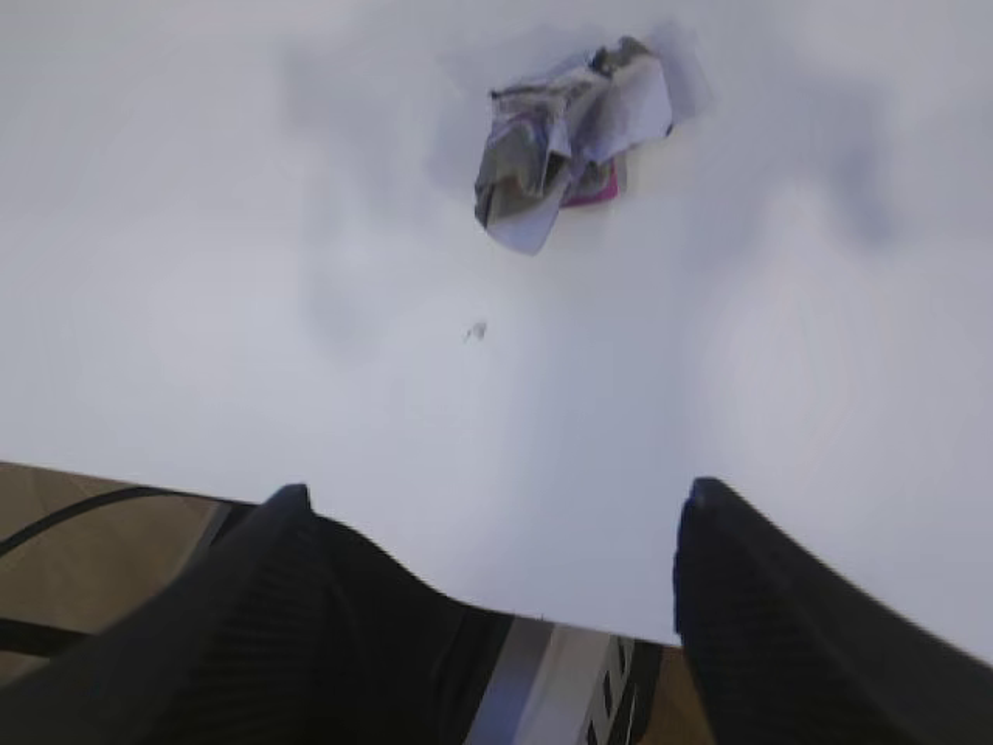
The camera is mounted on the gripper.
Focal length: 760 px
**How long does the crumpled paper ball near 562,138 measure from end to end in centimeters?**
About 5.8 cm

**How much is the width of the crumpled paper ball near 562,138 in centimeters?**
About 3.9 cm

